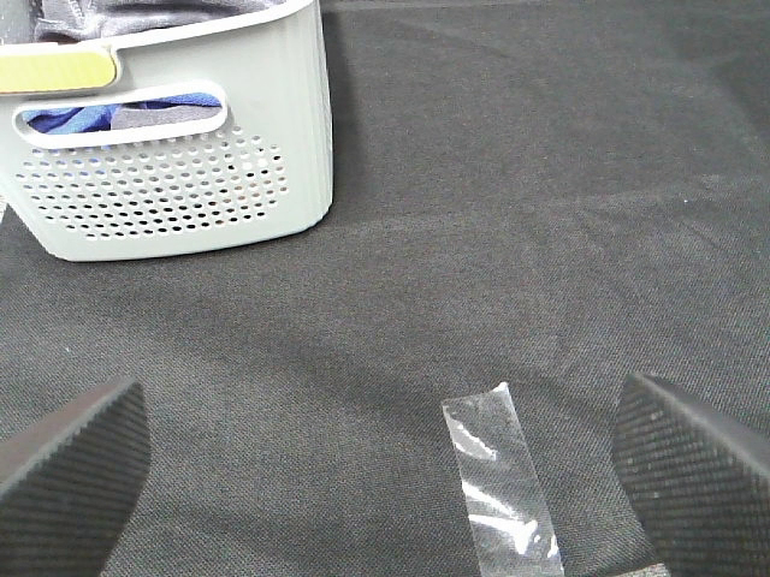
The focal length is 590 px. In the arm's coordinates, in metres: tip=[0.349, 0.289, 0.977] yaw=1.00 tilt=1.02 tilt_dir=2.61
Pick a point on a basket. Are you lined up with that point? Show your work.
Basket: pixel (182, 180)
Where the gripper would land, going straight down: below the image
Offset right in the image ≈ -0.141 m
Offset up in the image ≈ 0.240 m
Image right, in the arm's axes = (cos(yaw), sin(yaw)) = (cos(1.00), sin(1.00)) = (0.540, 0.841)
Image up, in the arm's axes = (-sin(yaw), cos(yaw)) = (-0.841, 0.540)
Move = offset right × image right + offset up × image up = -0.141 × (0.540, 0.841) + 0.240 × (-0.841, 0.540) = (-0.278, 0.011) m
Target = tip + move = (0.349, 0.289) + (-0.278, 0.011) = (0.071, 0.300) m
Distance to move = √((-0.278)² + 0.011²) = 0.278 m
Lined up (within 0.02 m)? 0.278 ≥ 0.02, so no
